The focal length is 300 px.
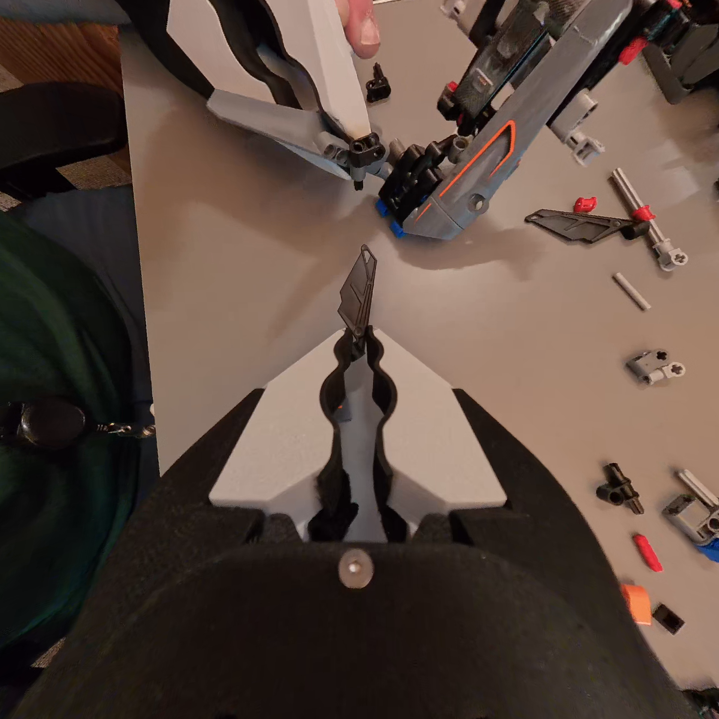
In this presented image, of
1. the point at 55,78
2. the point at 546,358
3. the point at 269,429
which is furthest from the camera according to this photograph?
the point at 55,78

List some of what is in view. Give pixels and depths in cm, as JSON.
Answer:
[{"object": "black blade-shaped panel", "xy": [357, 291], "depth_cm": 15.3}, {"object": "grey axle", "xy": [631, 291], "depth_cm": 15.9}]

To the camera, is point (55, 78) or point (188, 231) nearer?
point (188, 231)

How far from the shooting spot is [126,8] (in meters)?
0.139

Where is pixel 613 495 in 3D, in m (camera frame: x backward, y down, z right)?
(-0.146, 0.066, 0.123)

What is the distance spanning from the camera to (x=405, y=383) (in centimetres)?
9.7

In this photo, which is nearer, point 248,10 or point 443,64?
point 248,10

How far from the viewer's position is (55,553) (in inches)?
8.21

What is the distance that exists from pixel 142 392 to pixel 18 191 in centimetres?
33.7

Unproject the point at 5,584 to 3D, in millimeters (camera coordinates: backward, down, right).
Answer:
(-185, 138, -217)

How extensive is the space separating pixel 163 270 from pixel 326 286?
0.367ft

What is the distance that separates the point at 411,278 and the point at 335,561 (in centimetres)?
15.6

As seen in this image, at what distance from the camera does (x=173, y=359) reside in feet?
0.624

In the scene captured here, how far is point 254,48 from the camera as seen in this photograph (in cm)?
14.2

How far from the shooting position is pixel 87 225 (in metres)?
0.289

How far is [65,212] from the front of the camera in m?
0.298

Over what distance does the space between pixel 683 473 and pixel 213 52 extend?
29.0cm

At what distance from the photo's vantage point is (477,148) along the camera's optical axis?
0.132m
